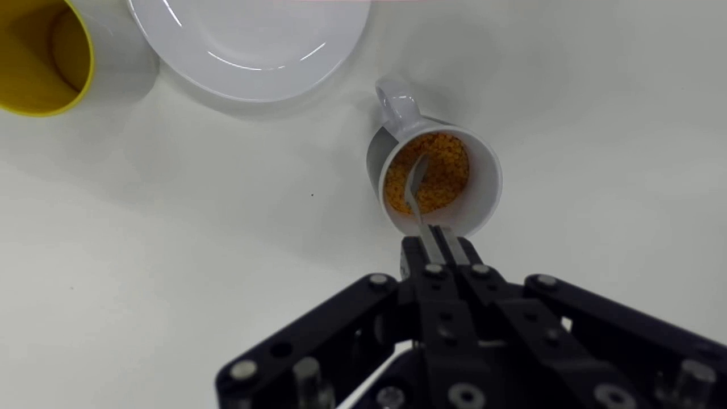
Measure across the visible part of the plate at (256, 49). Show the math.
Actual size ~ 15.7 cm
Edge pixels: (155, 51), (351, 51)
Apparent size = 351 - 155 = 196 px
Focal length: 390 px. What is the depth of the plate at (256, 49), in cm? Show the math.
Distance from the camera = focal length * actual size / apparent size = 390 * 15.7 / 196 = 31.2 cm
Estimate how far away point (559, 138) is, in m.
0.377
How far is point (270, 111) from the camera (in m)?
0.345
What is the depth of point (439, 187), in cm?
31.7
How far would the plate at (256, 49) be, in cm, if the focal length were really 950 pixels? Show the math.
Distance from the camera = focal length * actual size / apparent size = 950 * 15.7 / 196 = 76.1 cm
